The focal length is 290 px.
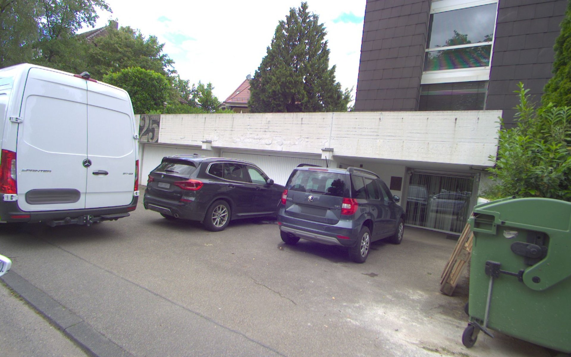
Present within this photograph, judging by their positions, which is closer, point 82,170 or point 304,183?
point 82,170

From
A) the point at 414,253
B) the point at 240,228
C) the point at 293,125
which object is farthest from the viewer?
the point at 293,125

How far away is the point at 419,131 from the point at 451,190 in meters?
3.34

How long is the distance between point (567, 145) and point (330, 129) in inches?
243

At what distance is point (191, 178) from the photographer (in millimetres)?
6182

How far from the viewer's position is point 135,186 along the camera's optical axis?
5523mm

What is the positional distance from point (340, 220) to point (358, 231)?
1.13 ft

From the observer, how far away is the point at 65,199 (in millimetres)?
4489

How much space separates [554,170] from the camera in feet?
11.4

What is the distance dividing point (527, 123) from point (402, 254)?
3.40m

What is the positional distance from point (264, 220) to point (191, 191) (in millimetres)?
3399

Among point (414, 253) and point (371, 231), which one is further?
point (414, 253)

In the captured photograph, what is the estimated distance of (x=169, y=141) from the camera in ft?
44.1

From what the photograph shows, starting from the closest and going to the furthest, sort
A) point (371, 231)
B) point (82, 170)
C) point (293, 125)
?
point (82, 170) → point (371, 231) → point (293, 125)

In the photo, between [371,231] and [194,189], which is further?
[194,189]

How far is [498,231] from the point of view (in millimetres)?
2651

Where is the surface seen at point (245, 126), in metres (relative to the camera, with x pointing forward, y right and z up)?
(11.15, -1.57, 2.20)

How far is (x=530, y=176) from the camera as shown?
3632 millimetres

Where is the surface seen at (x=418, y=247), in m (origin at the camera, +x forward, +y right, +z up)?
(7.32, 3.29, -1.46)

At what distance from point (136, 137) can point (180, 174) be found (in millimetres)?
1092

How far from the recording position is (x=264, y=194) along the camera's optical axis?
794cm

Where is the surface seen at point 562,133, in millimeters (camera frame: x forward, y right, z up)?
(3928, 3695, 686)

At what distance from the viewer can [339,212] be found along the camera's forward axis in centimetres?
506
